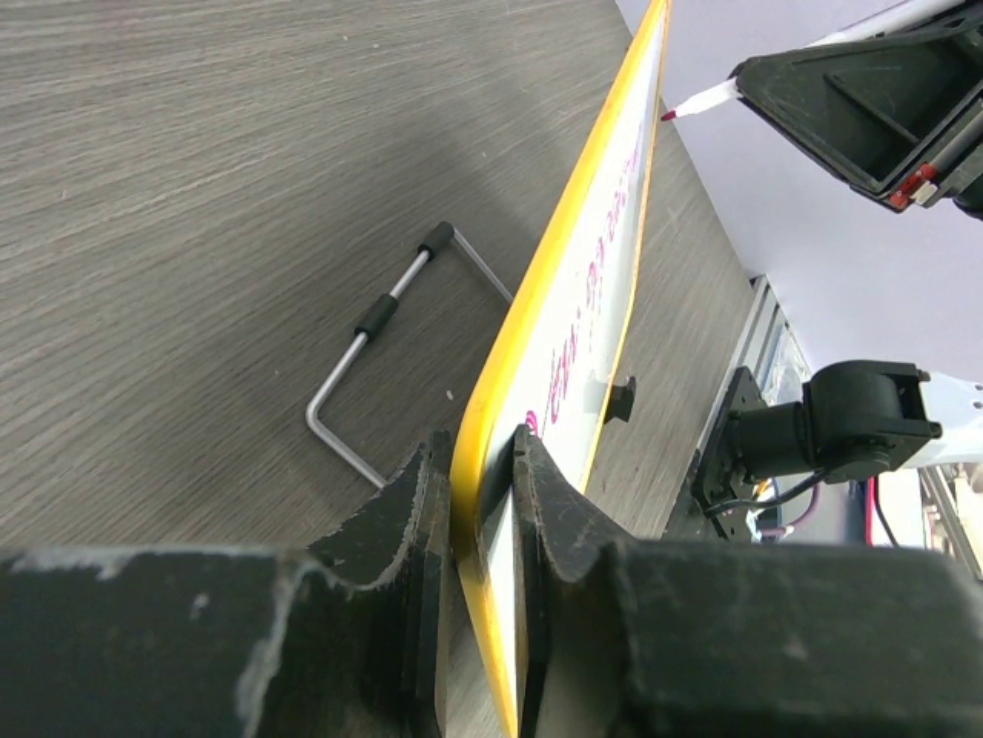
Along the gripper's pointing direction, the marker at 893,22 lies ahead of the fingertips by 8 inches.
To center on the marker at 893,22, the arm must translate right.
